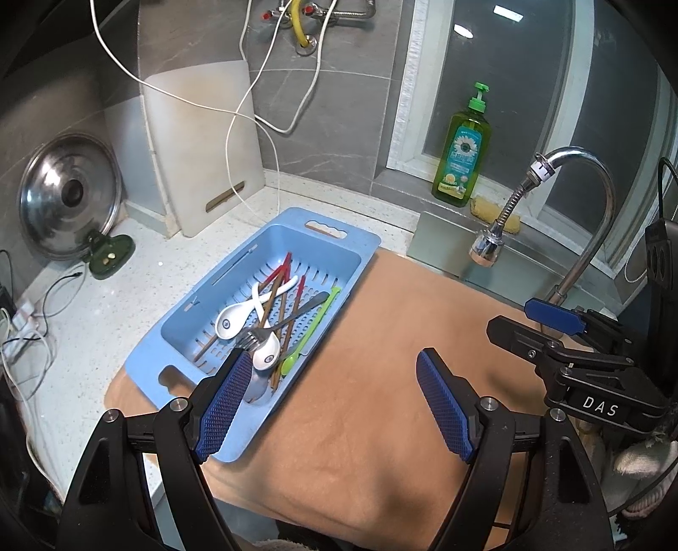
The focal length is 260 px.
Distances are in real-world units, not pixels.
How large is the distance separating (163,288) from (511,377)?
0.60 m

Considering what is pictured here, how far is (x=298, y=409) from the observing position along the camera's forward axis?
10.79 inches

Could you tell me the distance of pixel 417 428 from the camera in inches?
10.24

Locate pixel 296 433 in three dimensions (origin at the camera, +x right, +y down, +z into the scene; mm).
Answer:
(-43, 170, 253)

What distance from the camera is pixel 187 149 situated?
1.334 feet

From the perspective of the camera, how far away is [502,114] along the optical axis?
414mm

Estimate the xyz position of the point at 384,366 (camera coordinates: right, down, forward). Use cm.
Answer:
(6.4, 11.0, 31.9)

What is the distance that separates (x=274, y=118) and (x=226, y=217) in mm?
271

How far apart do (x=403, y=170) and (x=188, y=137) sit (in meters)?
0.51

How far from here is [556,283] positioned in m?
0.39

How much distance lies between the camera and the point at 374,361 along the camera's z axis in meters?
0.32

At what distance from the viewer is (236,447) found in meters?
0.19

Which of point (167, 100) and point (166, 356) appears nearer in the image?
point (166, 356)

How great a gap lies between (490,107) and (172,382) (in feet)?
2.59

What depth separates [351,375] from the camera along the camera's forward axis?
0.31 meters

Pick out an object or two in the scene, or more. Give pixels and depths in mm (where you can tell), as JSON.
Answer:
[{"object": "white counter", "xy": [98, 305]}, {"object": "blue drain basket", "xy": [199, 305], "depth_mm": 324}, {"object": "green spoon", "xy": [309, 335]}, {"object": "steel pot lid", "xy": [70, 197]}, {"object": "metal fork", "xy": [254, 337], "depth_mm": 335}, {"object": "white cutting board", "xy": [204, 144], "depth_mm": 438}]

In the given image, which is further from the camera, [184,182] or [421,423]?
[184,182]

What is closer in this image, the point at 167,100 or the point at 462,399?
the point at 462,399
